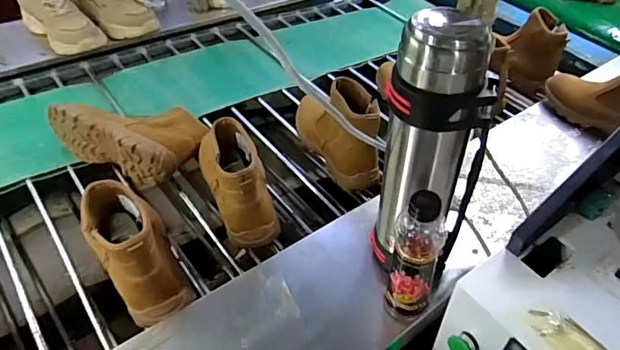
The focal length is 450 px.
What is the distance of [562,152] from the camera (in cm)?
96.4

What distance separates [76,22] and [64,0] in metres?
0.078

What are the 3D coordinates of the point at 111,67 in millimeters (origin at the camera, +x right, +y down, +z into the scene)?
(-496, -271, 1286)

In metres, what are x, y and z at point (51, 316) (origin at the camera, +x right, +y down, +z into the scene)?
(-0.567, 0.321, 1.110)

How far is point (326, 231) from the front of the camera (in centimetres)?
80.9

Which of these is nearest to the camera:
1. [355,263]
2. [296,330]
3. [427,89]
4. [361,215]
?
[427,89]

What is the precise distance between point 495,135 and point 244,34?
821mm

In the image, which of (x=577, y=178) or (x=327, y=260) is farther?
(x=327, y=260)

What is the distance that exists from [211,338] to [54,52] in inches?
36.19

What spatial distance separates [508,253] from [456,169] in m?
0.131

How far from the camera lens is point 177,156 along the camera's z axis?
0.936 meters

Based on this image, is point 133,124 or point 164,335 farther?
point 133,124

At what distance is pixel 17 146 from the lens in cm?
103.4

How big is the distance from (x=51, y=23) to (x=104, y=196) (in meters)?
0.716

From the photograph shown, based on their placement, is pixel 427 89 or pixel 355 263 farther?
pixel 355 263

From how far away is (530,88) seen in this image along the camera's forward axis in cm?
117.6

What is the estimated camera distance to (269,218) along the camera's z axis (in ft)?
2.712

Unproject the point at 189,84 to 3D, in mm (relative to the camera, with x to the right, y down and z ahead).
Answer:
(-281, -215, 1174)

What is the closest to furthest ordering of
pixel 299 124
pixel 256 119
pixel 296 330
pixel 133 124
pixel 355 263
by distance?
pixel 296 330, pixel 355 263, pixel 133 124, pixel 299 124, pixel 256 119

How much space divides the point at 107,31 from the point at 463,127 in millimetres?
1076

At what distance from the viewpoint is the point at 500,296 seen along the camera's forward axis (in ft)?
1.717

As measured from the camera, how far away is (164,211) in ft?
4.133

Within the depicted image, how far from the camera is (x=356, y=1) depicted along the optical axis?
64.00 inches
